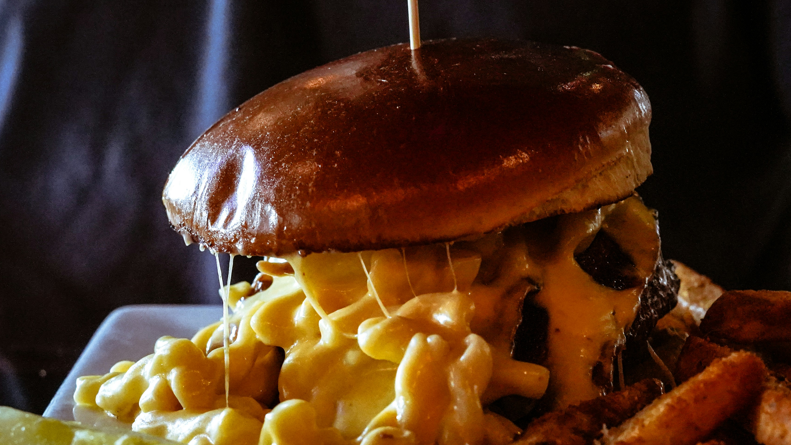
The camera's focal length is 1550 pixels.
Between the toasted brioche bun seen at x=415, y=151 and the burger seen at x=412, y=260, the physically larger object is the burger.
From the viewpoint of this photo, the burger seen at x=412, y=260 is 13.9 inches away.
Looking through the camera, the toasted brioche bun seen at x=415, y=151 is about 13.1 inches away.
